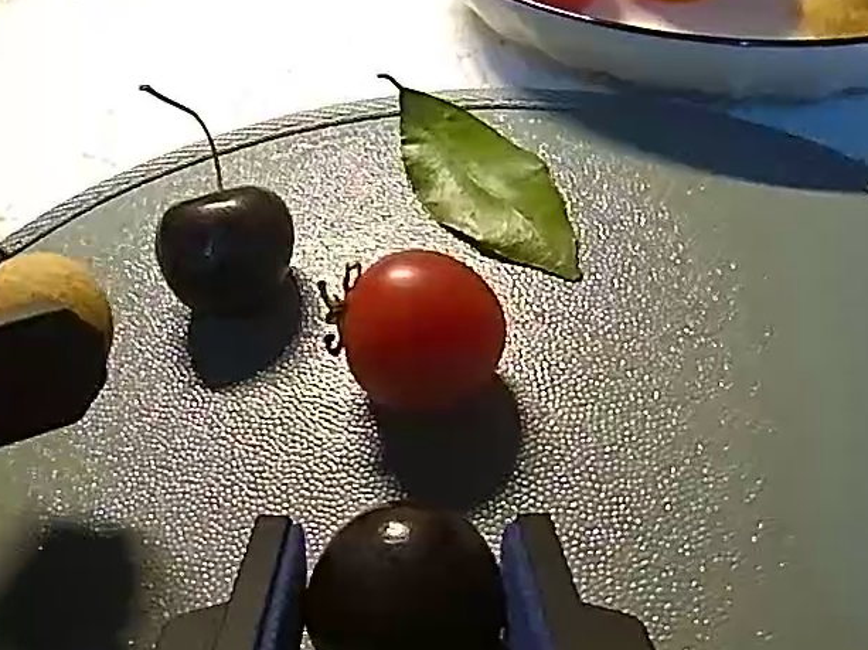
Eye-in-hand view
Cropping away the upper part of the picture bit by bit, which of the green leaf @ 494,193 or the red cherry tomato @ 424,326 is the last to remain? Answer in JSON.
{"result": "the red cherry tomato"}
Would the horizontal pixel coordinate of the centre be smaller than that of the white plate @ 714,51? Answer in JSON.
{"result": "yes"}
